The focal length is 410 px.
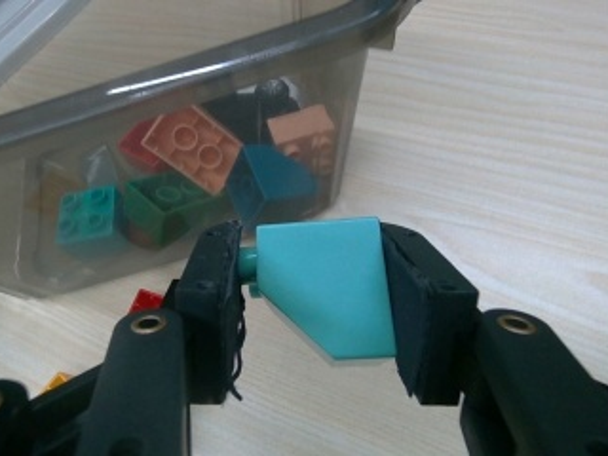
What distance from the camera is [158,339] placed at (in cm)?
6.5

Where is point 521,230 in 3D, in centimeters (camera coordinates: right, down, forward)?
(11.0, 0.1, 21.9)

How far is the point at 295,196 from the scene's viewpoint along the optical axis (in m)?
0.202

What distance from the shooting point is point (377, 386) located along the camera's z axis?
0.620ft

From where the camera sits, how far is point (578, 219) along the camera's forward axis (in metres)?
0.220

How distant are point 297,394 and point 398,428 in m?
0.045

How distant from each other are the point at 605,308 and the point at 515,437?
181 mm

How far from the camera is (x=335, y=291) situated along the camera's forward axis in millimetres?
95

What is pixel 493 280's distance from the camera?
0.208 meters

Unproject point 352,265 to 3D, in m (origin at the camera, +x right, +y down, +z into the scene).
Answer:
(0.011, 0.009, 0.097)

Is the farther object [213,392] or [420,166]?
[420,166]

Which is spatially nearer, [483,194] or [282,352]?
[282,352]

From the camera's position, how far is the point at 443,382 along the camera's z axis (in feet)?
0.254

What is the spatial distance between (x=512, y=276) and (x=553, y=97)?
123mm

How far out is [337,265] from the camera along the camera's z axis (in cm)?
9.7

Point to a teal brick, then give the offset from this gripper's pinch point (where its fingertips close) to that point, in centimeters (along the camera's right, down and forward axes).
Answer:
(325, 285), offset (0.5, 0.7, -1.7)

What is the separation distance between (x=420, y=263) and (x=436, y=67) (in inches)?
9.17

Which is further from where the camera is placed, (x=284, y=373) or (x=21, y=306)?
(x=21, y=306)
